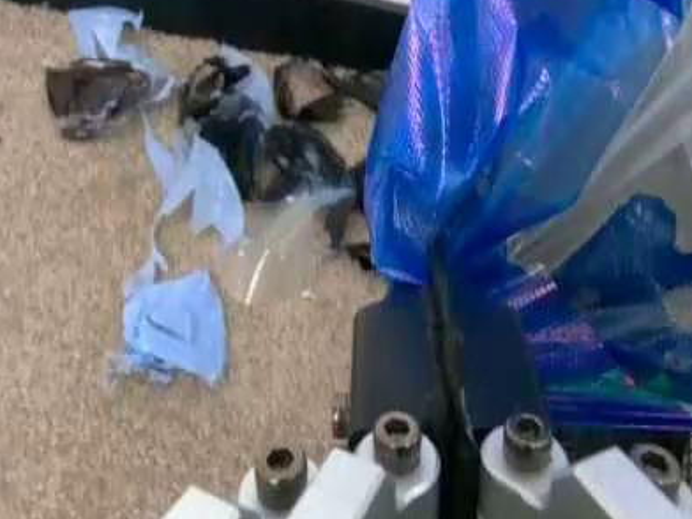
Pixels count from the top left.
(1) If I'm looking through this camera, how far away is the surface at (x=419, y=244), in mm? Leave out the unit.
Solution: 128
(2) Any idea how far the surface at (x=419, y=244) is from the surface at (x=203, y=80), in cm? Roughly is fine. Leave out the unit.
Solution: 30
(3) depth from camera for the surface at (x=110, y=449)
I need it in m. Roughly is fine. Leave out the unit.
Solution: 0.26
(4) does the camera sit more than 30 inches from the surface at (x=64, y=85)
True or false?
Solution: false
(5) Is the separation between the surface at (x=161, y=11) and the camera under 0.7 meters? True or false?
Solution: true
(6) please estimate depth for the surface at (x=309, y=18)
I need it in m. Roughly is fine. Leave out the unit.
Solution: 0.44
